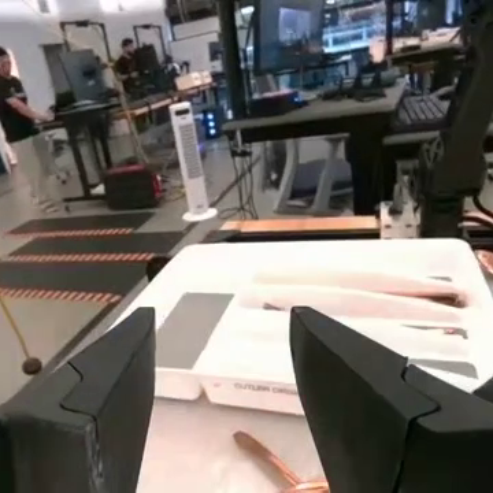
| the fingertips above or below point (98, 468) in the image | above |
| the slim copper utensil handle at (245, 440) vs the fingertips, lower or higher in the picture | lower |
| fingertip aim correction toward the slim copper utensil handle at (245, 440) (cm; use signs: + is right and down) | 3.8, 23.0 |
